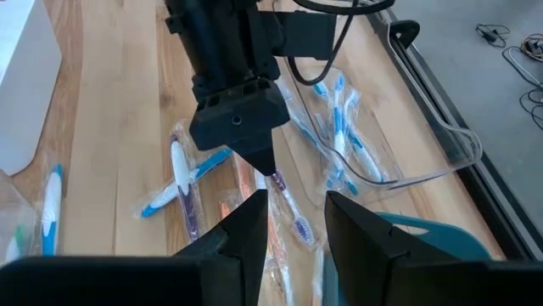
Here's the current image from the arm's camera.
1. Give the 3D distance separating the point at (426, 47) and the point at (75, 177). I need it in centimetres.
257.5 cm.
2. Give the 3D distance separating the point at (194, 26) and the point at (80, 121). I need it in centimetres.
20.6 cm.
3. Give the 3D distance separating the point at (179, 124) and the point at (321, 184). I need it in centimetres.
18.4 cm.
4. The point at (80, 121) — depth (centimetres)?
30.2 cm.
5. Which of the point at (321, 184) and the point at (426, 47) is at the greater distance from the camera?
The point at (426, 47).
6. Compared with the point at (75, 177), is the point at (194, 26) closer to the camera?
Yes.
